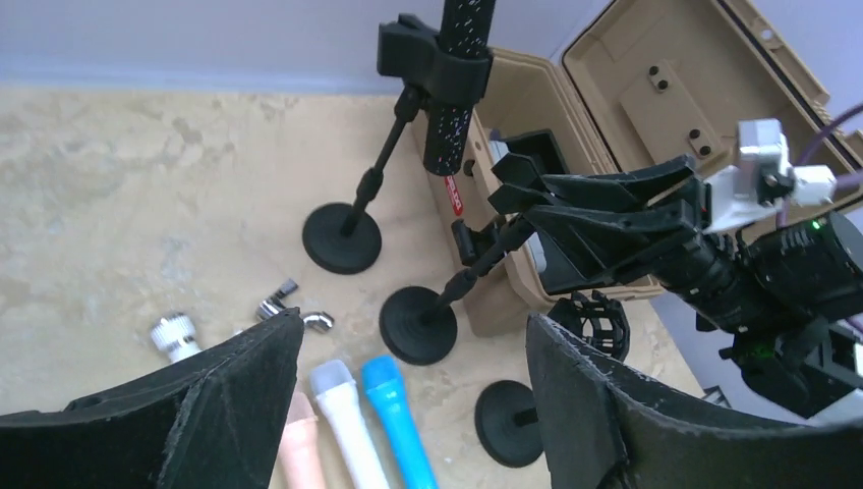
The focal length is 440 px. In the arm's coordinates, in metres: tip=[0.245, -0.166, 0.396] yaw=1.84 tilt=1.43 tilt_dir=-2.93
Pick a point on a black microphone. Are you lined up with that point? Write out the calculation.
Black microphone: pixel (465, 24)
Spot straight below the gripper: (276, 460)
Offset right in the picture ~ 0.046 m
Offset up in the picture ~ 0.261 m
Picture right, in the arm's axes = (cos(yaw), sin(yaw)) = (cos(1.84), sin(1.84)) = (-0.266, 0.964)
Picture up, in the arm's axes = (-sin(yaw), cos(yaw)) = (-0.964, -0.266)
Move = offset right * picture right + offset up * picture up = 0.046 * (-0.266, 0.964) + 0.261 * (-0.964, -0.266) = (-0.264, -0.025) m
Goal = tip + move = (0.245, -0.166) + (-0.264, -0.025) = (-0.019, -0.191) m
Length of the move = sqrt((-0.264)**2 + (-0.025)**2) = 0.265 m
Lined up (within 0.02 m)? 0.265 >= 0.02, so no
